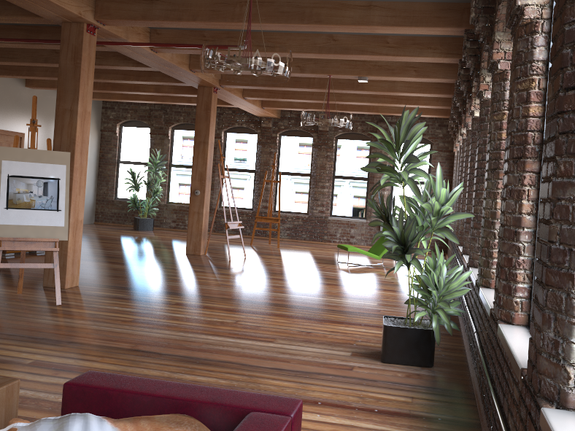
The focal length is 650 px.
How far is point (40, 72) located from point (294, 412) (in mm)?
11805

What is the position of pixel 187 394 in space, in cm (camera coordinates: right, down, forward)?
(-36, 64, 236)

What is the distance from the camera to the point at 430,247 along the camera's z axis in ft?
51.5

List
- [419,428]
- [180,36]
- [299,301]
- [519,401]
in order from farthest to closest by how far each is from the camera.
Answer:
[180,36]
[299,301]
[419,428]
[519,401]

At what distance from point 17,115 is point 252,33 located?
7713 millimetres

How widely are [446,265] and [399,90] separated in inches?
238

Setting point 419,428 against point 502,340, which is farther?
point 419,428

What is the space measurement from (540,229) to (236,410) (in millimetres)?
1316

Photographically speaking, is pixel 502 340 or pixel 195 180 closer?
pixel 502 340

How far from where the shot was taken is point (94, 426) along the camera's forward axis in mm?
1986

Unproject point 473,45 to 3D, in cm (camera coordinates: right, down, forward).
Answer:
(191, -175, 651)

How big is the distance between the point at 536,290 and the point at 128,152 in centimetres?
1615

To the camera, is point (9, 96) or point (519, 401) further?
point (9, 96)

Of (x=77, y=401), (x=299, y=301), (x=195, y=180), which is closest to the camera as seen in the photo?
(x=77, y=401)

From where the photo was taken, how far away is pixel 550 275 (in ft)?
7.40

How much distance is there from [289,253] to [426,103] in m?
4.08

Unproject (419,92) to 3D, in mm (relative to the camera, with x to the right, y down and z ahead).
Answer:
(2268, -2099, 10923)

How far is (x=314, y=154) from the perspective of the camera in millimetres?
16302

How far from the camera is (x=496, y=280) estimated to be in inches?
153

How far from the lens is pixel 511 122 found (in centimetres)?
367

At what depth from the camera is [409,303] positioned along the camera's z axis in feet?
17.5

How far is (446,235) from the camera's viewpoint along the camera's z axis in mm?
4920

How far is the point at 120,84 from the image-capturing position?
13.7 metres
